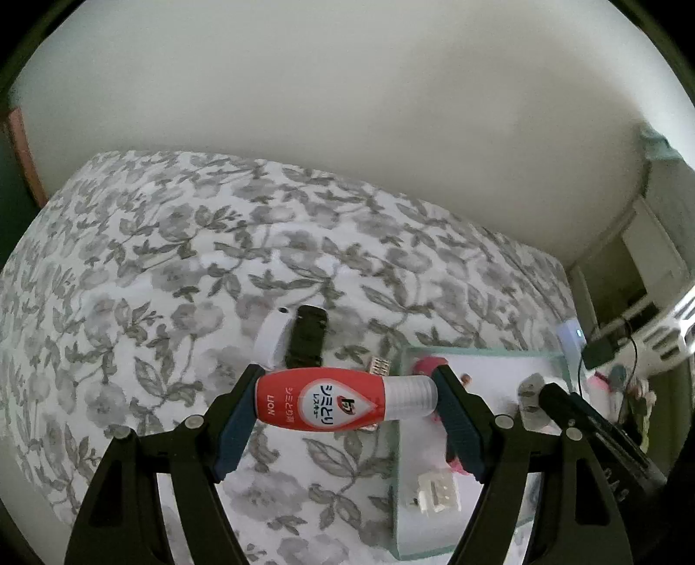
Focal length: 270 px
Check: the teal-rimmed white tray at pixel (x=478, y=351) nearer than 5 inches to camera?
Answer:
Nope.
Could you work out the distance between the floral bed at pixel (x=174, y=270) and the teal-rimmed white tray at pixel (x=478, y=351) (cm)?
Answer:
38.7 centimetres.
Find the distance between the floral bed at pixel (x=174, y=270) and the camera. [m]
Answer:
0.287 metres.
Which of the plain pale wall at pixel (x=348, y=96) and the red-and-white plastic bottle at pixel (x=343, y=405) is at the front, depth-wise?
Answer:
The red-and-white plastic bottle.
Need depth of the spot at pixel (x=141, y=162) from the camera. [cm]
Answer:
40.5 centimetres.
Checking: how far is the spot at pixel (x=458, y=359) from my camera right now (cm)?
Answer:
30.0 centimetres.
